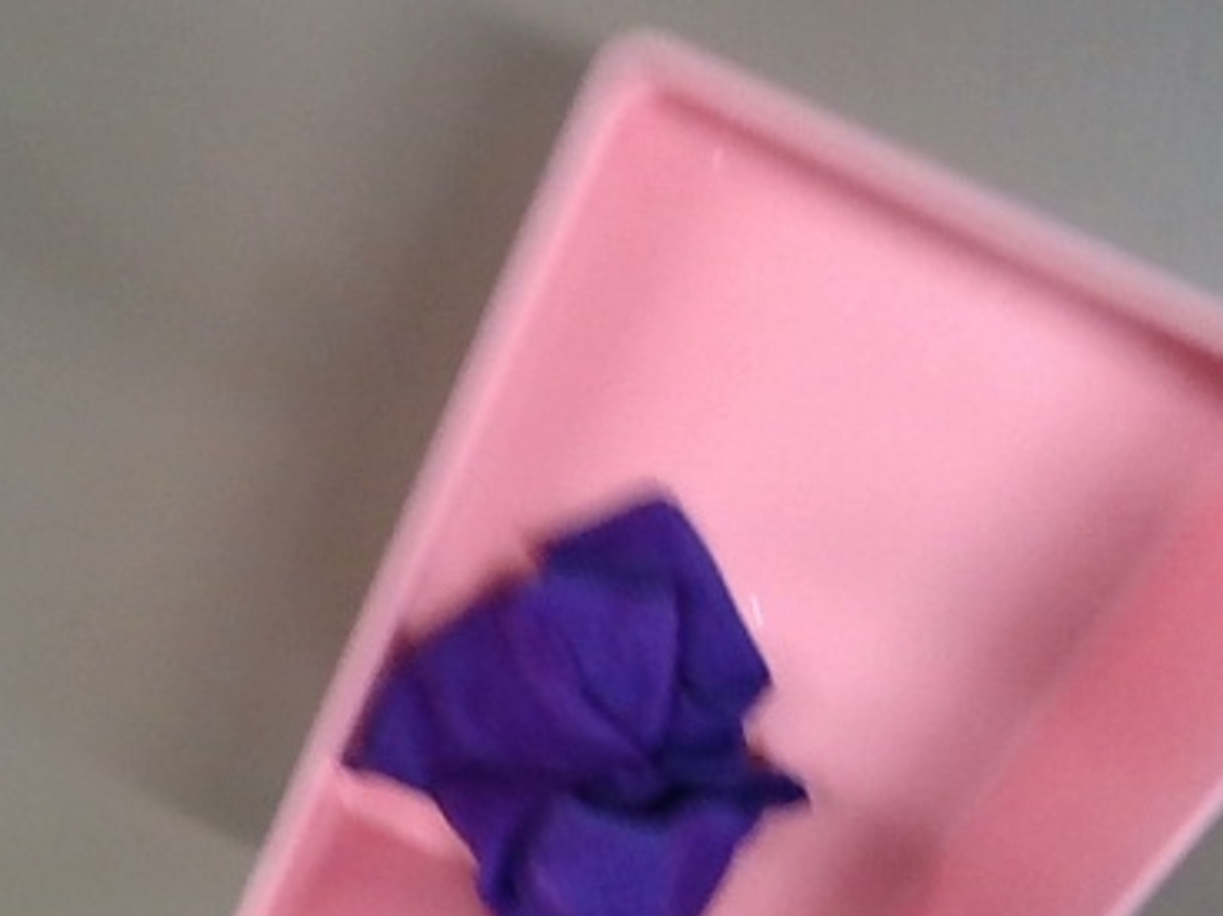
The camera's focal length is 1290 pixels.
Which would you need a bigger bag to carry, the cloth located at (x=584, y=737) or the pink bin located at (x=1004, y=487)?
1. the pink bin 2. the cloth
1.
If a gripper can open just wide enough to grasp the pink bin located at (x=1004, y=487), can it open wide enough to grasp the cloth located at (x=584, y=737)?
1. no 2. yes
2.
